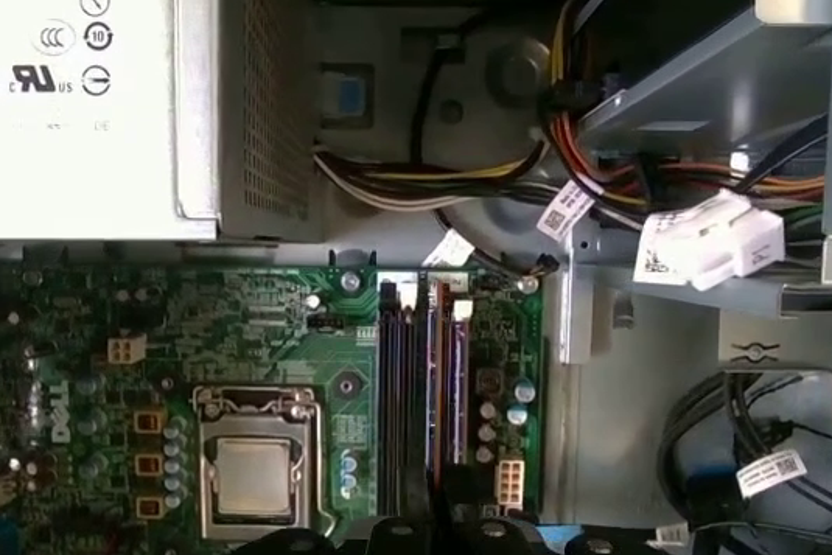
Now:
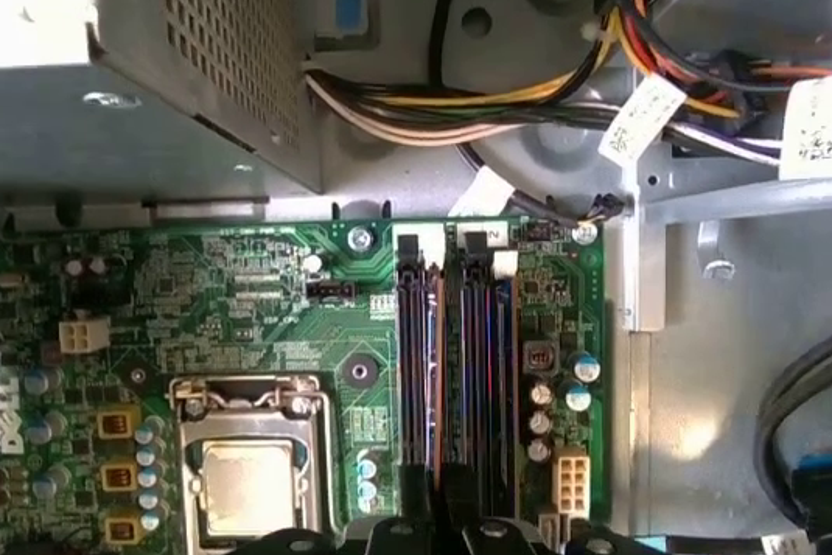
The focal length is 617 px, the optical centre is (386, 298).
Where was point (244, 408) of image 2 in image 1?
[252, 412]
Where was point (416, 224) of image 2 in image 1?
[395, 272]
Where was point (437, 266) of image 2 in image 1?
[410, 307]
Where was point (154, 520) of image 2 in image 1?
[176, 499]
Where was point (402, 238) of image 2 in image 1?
[384, 284]
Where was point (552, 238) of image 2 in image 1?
[502, 288]
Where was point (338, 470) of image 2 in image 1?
[325, 464]
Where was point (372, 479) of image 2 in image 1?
[353, 473]
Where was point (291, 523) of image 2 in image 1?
[286, 506]
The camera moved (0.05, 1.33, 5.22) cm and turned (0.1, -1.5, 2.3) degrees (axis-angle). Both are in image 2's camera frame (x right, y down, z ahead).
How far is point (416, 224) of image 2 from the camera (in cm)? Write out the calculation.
Match in image 1: (395, 272)
Lens distortion: small
With the camera's turn undone = (395, 272) rotated by (-0.1, 1.5, -2.3) degrees = (410, 272)
Shift in y = 272 − 224 = 48 px
Pixels from centre = 272 − 298 = -26 px
Depth = (focal length × move down − pixels from centre × move ahead) ÷ shift = (617 × 1.33 − (-26) × 5.22) ÷ 48 = (820.61 − (-135.72)) ÷ 48 = 956.33 ÷ 48 = 19.9 cm
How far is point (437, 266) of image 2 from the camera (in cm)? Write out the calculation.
Match in image 1: (410, 307)
Lens distortion: small
With the camera's turn undone = (410, 307) rotated by (-0.1, 1.5, -2.3) degrees = (427, 307)
Shift in y = 307 − 266 = 41 px
Pixels from centre = 307 − 298 = 9 px
Depth = (focal length × move down − pixels from centre × move ahead) ÷ shift = (617 × 1.33 − 9 × 5.22) ÷ 41 = (820.61 − 46.98) ÷ 41 = 773.63 ÷ 41 = 18.9 cm
